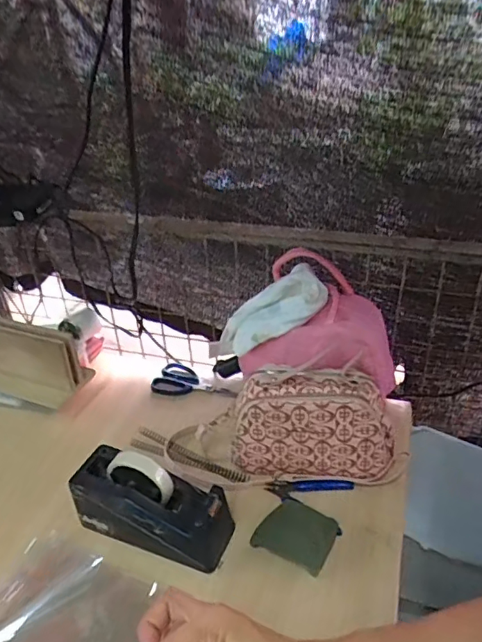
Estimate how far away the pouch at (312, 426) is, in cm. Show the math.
Edge pixels: (234, 426), (392, 427)
Real size ~ 22.7 cm
Size in the image = sqrt((392 - 234)**2 + (427 - 426)**2) = 158 px
Focal length ~ 510 px
Depth = focal length * real size / size in the image = 510 * 22.7 / 158 = 73.3 cm
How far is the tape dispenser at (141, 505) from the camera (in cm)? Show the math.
Edge pixels: (72, 475), (231, 538)
Real size ~ 22.1 cm
Size in the image = sqrt((231 - 72)**2 + (538 - 475)**2) = 171 px
Depth = focal length * real size / size in the image = 510 * 22.1 / 171 = 65.9 cm
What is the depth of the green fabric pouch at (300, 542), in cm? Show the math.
Edge pixels: (263, 519), (329, 554)
Real size ~ 9.6 cm
Size in the image = sqrt((329 - 263)**2 + (554 - 519)**2) = 75 px
Depth = focal length * real size / size in the image = 510 * 9.6 / 75 = 65.3 cm
